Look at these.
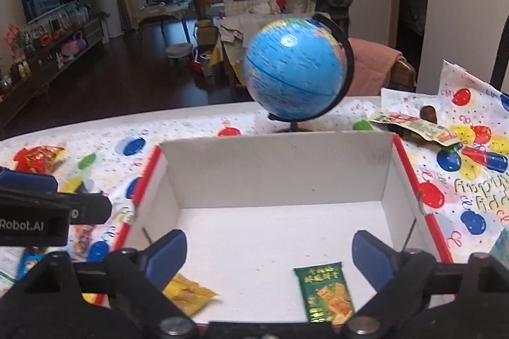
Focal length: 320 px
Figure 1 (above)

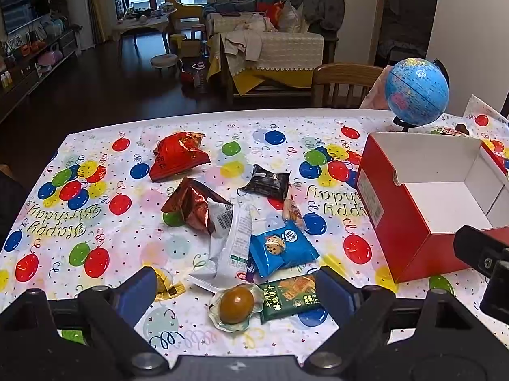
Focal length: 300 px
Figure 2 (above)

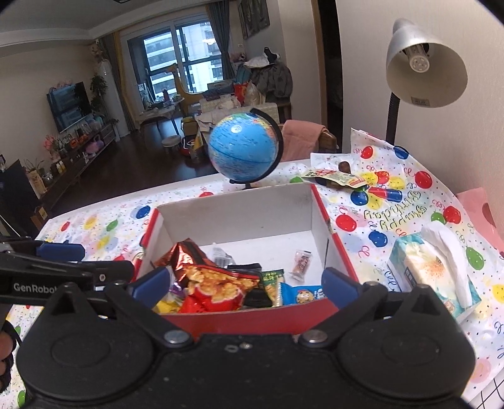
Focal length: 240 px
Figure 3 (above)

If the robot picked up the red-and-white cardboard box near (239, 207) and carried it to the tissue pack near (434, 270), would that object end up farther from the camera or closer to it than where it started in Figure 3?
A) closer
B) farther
A) closer
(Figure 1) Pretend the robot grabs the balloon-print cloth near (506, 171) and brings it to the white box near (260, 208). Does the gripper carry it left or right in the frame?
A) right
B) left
B) left
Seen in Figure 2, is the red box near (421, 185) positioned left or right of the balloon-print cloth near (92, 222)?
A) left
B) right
B) right
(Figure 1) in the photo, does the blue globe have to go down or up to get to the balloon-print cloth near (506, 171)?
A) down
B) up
A) down
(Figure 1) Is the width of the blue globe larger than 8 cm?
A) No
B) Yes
B) Yes
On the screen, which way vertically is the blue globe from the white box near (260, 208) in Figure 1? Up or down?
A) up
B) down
A) up
